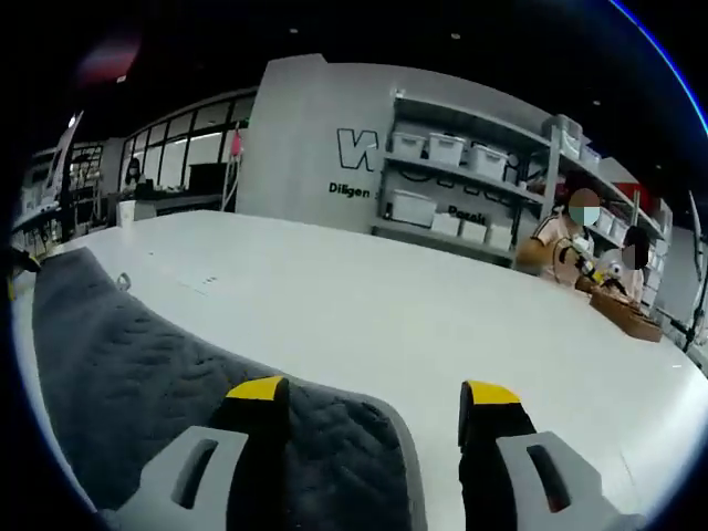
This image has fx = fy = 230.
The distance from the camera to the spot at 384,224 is 1.94 m.
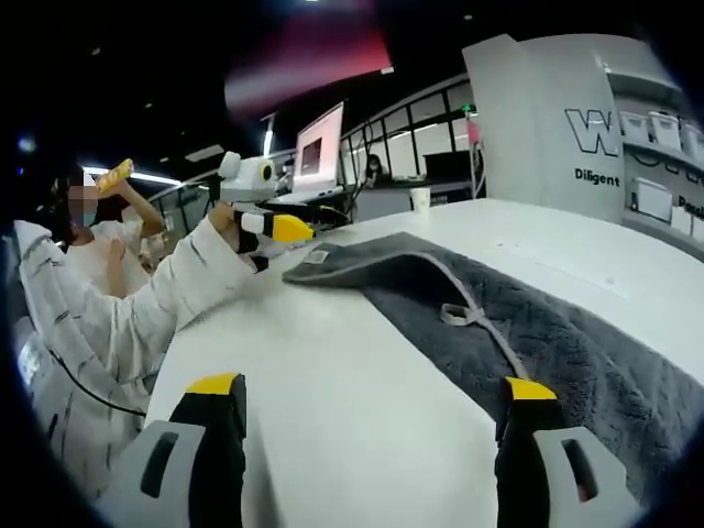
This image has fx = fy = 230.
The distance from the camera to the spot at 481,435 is 0.11 m.
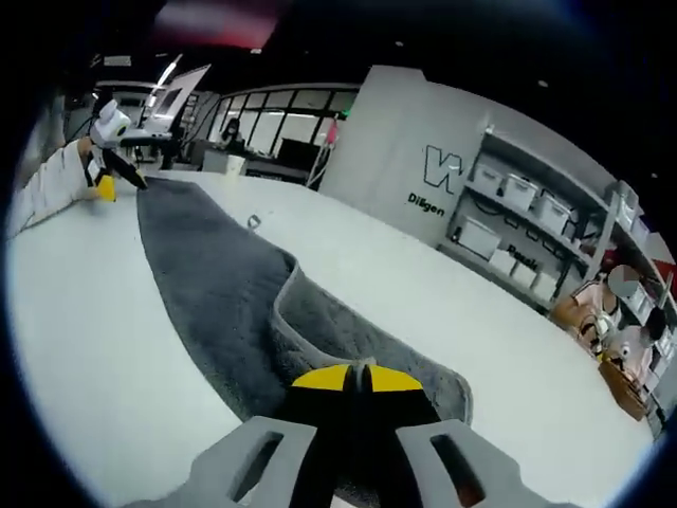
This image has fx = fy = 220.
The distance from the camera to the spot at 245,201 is 0.50 m.
